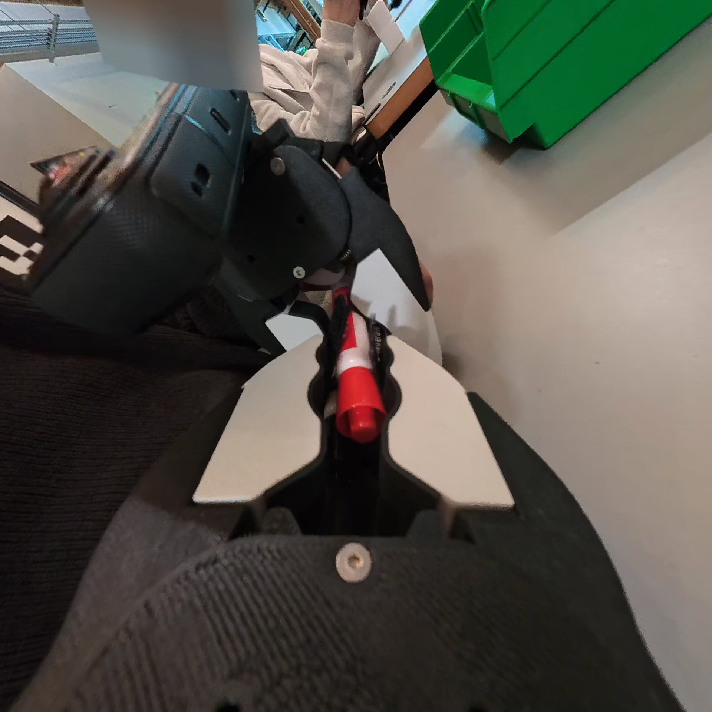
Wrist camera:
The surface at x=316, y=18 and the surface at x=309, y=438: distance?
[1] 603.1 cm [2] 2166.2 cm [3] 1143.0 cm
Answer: [1]
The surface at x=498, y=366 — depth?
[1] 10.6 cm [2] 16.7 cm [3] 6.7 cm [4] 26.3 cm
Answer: [2]
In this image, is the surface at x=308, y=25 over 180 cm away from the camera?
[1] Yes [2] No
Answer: [1]
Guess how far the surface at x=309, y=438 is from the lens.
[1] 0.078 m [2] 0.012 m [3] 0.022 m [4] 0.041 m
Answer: [1]
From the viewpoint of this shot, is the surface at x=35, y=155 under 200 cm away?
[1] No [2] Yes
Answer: [1]
